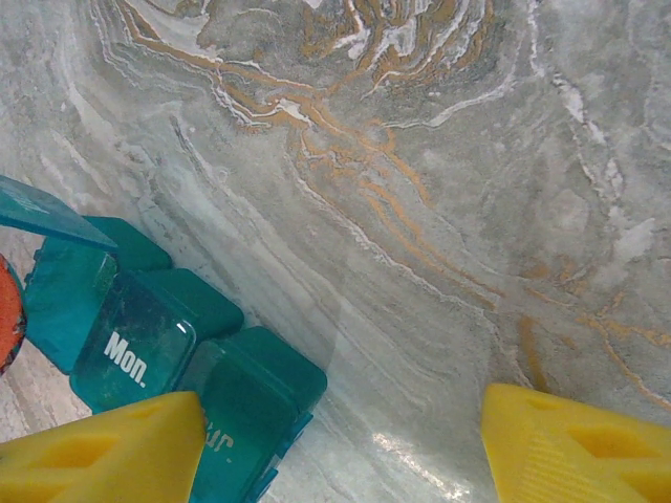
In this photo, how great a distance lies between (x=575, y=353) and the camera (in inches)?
3.50

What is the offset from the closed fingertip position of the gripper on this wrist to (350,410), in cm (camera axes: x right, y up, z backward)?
(0.3, -0.6, -1.3)

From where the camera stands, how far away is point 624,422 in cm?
7.0

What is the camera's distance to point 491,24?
0.301 ft

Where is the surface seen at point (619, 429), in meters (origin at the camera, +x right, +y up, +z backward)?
(0.048, -0.030, -0.069)

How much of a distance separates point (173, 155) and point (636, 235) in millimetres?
120

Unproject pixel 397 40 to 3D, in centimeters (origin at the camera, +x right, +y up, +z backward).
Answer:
(1.5, 5.1, -9.9)

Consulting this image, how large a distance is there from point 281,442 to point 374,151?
0.235 feet

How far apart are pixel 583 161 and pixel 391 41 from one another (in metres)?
0.05

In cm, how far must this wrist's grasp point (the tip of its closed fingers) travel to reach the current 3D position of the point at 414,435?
2.2

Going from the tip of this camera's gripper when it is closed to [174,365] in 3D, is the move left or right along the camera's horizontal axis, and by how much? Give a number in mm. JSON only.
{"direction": "left", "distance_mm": 39}

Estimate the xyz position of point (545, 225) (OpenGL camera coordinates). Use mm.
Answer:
(46, 6, -90)

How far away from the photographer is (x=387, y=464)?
0.10m

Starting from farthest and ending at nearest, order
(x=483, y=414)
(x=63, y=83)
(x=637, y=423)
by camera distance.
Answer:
(x=63, y=83) > (x=483, y=414) > (x=637, y=423)

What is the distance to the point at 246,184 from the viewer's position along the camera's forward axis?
11.4 centimetres

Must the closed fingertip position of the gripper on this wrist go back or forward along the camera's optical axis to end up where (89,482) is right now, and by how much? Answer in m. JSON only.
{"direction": "back", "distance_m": 0.037}

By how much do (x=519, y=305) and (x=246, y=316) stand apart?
0.233 feet

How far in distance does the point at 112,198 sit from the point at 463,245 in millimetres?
108

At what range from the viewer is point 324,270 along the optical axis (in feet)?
0.35

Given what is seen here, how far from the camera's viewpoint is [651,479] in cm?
5.8

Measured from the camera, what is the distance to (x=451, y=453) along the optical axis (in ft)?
0.32

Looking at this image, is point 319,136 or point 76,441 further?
point 319,136

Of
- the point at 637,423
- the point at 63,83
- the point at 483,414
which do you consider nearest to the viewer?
the point at 637,423

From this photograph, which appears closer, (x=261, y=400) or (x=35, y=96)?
(x=261, y=400)

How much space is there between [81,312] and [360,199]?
80 millimetres

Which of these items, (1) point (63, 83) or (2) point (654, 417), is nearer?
(2) point (654, 417)

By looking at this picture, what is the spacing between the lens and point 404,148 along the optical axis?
99 millimetres
